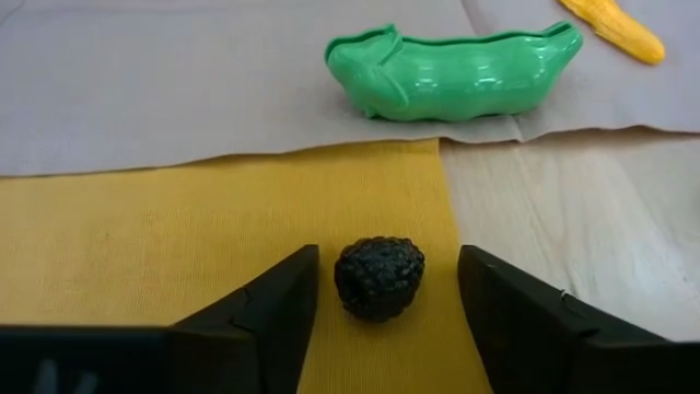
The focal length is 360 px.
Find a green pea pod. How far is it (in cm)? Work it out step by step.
Pixel: (454, 71)
Opposite edges: (333, 74), (561, 71)
Size in the image = √((561 - 333)² + (74 - 71)²) = 228 px
Real size ≈ 8.5 cm
Distance from the camera = focal length × real size / size in the image = 360 × 8.5 / 228 = 13.4 cm
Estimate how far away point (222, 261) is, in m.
0.108
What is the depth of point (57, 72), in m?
0.142
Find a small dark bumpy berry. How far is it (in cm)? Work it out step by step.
Pixel: (380, 277)
Opposite edges: (335, 279), (421, 279)
Size in the image = 421 - 335 = 86 px
Real size ≈ 2.4 cm
Distance from the camera = focal length × real size / size in the image = 360 × 2.4 / 86 = 10.0 cm
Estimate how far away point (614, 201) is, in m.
0.130
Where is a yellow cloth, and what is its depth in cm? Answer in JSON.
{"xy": [165, 241], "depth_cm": 11.0}
